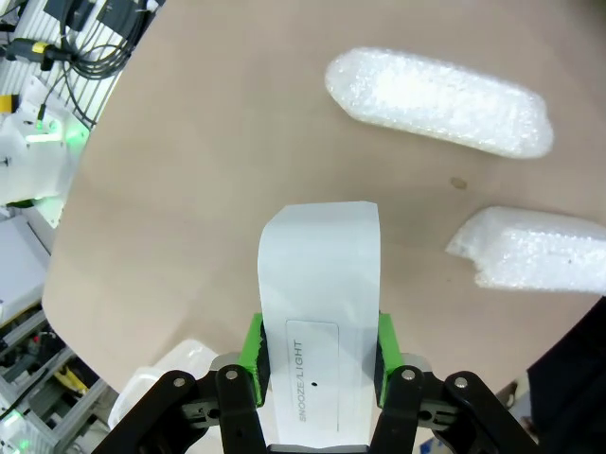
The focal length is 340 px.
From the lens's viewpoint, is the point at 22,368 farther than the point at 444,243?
Yes

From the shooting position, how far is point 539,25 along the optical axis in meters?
0.23

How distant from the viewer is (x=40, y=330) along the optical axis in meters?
1.55

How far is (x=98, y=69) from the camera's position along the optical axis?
466 mm

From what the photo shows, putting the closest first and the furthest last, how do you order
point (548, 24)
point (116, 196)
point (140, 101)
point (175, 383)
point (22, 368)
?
point (175, 383) < point (548, 24) < point (140, 101) < point (116, 196) < point (22, 368)

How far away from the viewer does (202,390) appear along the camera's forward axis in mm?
100

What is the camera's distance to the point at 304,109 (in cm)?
30.4

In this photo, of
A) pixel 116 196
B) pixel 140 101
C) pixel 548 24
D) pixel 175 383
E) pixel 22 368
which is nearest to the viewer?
pixel 175 383

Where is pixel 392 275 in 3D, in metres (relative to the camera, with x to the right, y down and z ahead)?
(0.089, 0.041, 0.337)

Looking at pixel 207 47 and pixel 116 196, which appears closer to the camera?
pixel 207 47

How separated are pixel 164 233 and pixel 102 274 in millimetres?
135

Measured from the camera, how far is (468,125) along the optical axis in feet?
0.69

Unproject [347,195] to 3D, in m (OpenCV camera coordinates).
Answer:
(0.042, -0.037, 0.321)

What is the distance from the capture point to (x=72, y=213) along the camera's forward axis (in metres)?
0.40

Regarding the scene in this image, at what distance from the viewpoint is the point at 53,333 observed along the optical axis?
1.54 meters

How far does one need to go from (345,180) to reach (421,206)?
7.7cm

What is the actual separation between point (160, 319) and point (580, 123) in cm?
54.0

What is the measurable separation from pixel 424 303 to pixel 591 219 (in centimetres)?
21.1

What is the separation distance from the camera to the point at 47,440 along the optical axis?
1.09m

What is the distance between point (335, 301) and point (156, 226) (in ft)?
1.02

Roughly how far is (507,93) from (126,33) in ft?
1.75

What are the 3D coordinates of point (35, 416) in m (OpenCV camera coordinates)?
(-1.322, 0.898, 1.141)

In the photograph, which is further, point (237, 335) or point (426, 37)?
point (237, 335)
